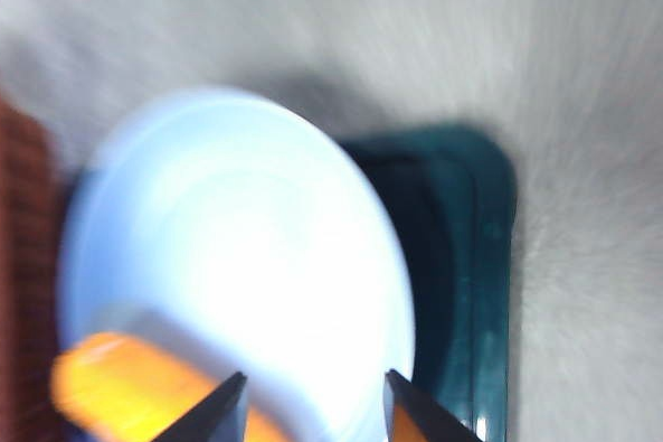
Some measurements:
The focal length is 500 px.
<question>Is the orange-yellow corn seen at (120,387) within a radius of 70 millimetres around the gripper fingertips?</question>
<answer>No</answer>
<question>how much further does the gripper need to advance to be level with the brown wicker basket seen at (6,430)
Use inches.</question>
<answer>~4.6 inches</answer>
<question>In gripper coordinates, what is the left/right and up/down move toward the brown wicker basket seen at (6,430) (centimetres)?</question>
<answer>16.6 centimetres to the left / 10.8 centimetres down</answer>
